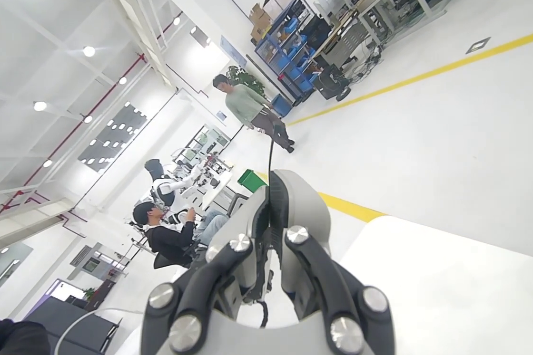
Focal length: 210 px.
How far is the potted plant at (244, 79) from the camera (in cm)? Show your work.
Real size ≈ 99.2 cm
Edge pixels: (226, 72), (264, 87)
Size in pixels = √((264 − 226)² + (87 − 72)²) = 41 px
Depth = focal length × real size ÷ size in pixels = 210 × 99.2 ÷ 41 = 508.1 cm
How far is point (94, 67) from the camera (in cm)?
517.8
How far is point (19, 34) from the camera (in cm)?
346.6
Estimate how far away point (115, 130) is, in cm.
619.3
